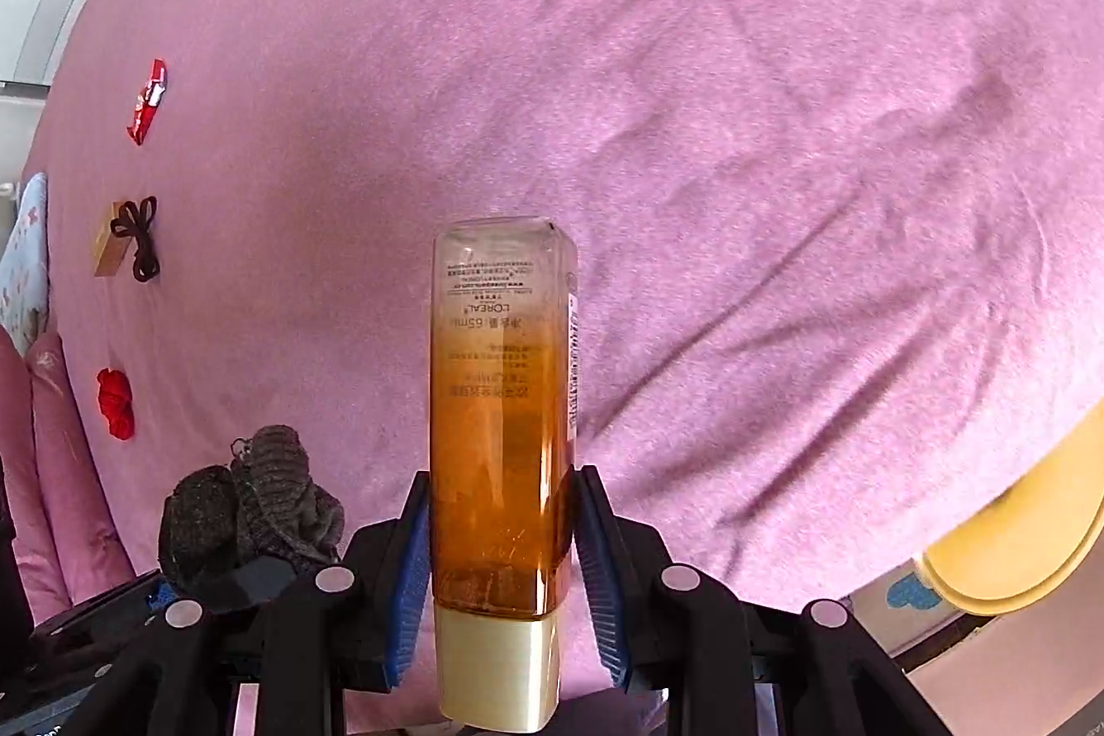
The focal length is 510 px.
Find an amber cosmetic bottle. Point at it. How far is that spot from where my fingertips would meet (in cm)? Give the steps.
Where the fingertips would meet: at (505, 497), depth ≈ 12.9 cm
Amber cosmetic bottle: at (501, 423), depth ≈ 10.3 cm
Forward = object depth - fingertip depth = 10.3 - 12.9 = -2.6 cm
Right of the fingertips ≈ -0.1 cm
Down from the fingertips ≈ -2.3 cm
Distance = √(forward² + right² + down²) = √((-2.6)² + (-0.1)² + (-2.3)²) = 3.5 cm
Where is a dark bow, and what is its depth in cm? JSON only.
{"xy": [145, 246], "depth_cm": 45.0}
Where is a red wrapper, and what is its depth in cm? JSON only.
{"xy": [147, 102], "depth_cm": 43.0}
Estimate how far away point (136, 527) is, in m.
0.583
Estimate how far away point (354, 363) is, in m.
0.287
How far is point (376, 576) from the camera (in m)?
0.082
